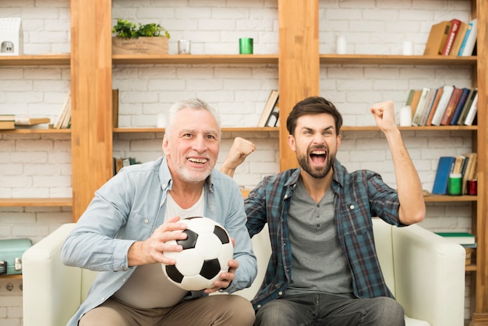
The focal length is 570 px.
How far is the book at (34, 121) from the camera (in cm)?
362.5
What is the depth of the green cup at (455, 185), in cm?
384.4
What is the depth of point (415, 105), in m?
3.869
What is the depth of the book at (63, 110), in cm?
366.0
